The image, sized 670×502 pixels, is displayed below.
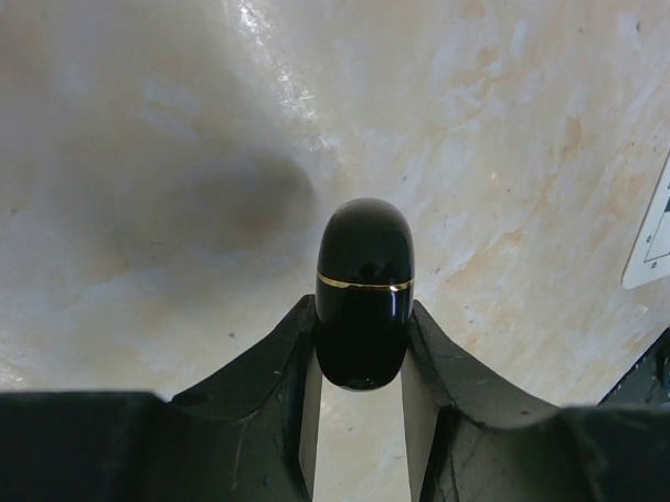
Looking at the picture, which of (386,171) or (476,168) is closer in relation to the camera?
(386,171)

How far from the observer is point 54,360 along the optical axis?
0.442ft

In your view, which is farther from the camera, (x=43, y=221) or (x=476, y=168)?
(x=476, y=168)

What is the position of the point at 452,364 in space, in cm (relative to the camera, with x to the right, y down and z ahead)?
(2.2, 2.2, 9.0)

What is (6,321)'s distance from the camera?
0.12 metres

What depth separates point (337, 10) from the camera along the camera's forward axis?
0.442 ft

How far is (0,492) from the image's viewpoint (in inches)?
1.22

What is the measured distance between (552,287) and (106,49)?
245 millimetres

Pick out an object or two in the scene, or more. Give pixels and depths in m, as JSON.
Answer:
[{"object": "charging case", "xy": [364, 274], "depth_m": 0.103}]

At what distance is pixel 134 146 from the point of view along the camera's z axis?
122mm

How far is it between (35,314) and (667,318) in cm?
46.0

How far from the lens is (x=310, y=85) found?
0.460 ft

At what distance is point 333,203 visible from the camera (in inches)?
6.38

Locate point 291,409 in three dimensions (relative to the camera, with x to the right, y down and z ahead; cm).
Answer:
(-0.7, 2.7, 8.0)

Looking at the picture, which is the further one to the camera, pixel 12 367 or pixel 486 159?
pixel 486 159

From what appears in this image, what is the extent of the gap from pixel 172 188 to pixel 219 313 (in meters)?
0.04

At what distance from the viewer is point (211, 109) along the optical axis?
0.13m

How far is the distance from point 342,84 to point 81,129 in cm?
7.3
